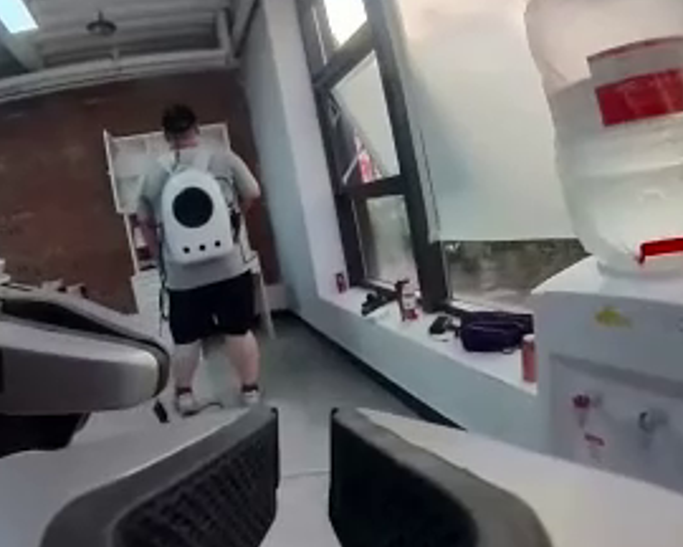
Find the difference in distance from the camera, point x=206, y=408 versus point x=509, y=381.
0.86 m
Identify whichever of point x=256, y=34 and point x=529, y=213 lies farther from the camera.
point x=256, y=34
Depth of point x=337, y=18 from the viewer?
2.25 m
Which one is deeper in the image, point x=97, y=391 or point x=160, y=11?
point x=160, y=11
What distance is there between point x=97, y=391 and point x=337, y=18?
2.74 m
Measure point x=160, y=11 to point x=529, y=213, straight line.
3.10 m
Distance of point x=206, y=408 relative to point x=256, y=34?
2.76 m
